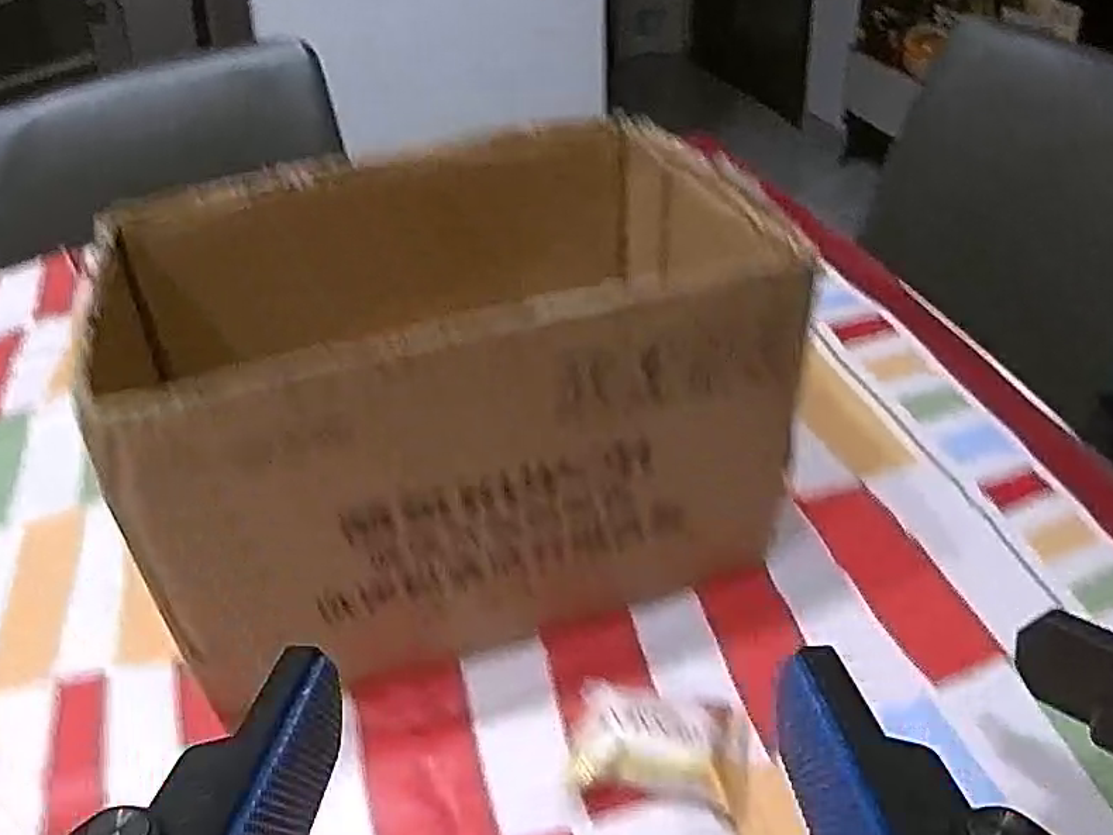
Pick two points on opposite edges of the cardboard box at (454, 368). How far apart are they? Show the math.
Physical span: about 19.8 cm
Edges: (395, 160), (529, 631)
Span in pixels = sqrt((529 - 395)^2 + (631 - 160)^2) = 490 px
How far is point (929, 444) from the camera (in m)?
0.422
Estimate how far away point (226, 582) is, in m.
0.256
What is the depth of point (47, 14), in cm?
254.8
